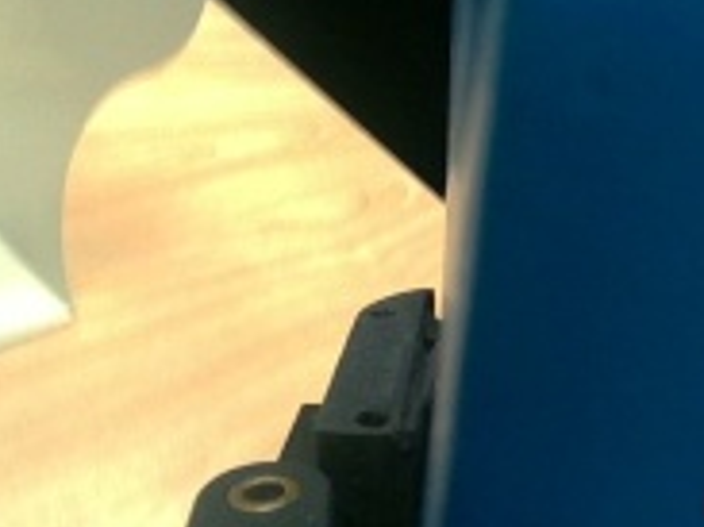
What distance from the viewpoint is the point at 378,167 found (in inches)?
22.02

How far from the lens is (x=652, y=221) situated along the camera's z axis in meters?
0.048

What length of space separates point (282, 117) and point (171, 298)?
0.671 ft

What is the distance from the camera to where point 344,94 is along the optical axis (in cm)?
149.2

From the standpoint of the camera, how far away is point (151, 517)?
0.289 m

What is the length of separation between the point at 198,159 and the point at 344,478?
0.393 metres

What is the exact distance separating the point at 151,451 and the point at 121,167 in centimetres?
16.8

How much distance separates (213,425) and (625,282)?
29.7 cm

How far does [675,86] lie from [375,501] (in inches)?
2.13

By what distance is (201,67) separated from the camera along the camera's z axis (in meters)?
0.541

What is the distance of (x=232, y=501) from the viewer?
0.269ft

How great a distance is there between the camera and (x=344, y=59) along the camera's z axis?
147.4 centimetres

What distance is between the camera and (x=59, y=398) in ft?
1.015

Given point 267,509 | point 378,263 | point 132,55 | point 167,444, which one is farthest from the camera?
point 378,263

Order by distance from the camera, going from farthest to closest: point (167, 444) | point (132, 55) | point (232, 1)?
point (232, 1) → point (167, 444) → point (132, 55)

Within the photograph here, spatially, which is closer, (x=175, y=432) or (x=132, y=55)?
(x=132, y=55)

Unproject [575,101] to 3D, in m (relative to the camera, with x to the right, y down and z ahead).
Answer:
(0.013, -0.009, 0.047)

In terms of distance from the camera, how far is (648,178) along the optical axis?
0.156ft

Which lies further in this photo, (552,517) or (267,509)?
(267,509)

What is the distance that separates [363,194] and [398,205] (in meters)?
0.026

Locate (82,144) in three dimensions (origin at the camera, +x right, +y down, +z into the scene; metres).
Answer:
(-0.125, -0.056, 0.424)

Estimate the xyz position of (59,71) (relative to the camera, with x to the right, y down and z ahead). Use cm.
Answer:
(-9.9, -6.6, 31.1)

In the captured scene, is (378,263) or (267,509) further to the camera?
(378,263)
